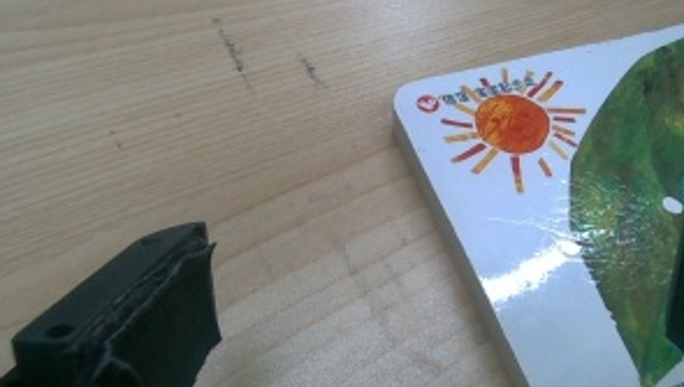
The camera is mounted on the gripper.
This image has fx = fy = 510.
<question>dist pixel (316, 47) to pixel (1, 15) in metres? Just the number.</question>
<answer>0.109</answer>
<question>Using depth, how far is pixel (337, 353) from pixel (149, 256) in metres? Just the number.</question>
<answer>0.055</answer>
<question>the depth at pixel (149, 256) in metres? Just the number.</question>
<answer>0.079</answer>
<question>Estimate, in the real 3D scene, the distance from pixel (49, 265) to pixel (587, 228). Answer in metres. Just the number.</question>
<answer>0.137</answer>
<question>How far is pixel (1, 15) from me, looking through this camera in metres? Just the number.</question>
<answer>0.186</answer>
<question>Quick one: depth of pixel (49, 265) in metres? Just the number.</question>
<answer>0.132</answer>
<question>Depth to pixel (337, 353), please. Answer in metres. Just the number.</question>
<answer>0.118</answer>
